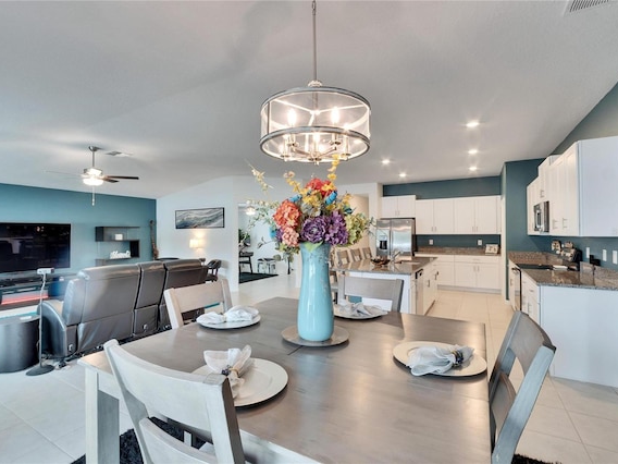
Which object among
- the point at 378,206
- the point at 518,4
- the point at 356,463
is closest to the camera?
the point at 356,463

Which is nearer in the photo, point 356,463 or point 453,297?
point 356,463

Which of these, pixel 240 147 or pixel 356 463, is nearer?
pixel 356 463

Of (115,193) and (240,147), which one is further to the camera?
(115,193)

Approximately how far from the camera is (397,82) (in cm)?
281

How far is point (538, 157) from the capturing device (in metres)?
5.40

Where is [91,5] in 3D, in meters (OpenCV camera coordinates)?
(-1.33, -1.38, 1.87)

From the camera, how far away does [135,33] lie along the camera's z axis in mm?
2136

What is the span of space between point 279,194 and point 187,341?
6.35m

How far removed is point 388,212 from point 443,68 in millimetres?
5435

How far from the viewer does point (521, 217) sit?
564 centimetres

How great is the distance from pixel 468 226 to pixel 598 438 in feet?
18.2

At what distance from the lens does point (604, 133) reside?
3.12m

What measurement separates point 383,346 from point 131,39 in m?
2.62

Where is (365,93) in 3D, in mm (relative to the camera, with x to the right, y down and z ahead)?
(535, -1333, 3007)

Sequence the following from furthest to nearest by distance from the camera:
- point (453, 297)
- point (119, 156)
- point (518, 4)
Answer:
point (453, 297) → point (119, 156) → point (518, 4)

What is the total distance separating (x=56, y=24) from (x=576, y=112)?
4.84 meters

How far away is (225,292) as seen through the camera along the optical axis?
213 centimetres

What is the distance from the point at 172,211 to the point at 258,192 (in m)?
3.00

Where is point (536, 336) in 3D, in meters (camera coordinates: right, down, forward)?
(0.77, 0.35, 1.07)

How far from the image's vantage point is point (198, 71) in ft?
8.71

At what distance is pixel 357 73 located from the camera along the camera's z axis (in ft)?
8.72

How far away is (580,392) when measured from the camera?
103 inches
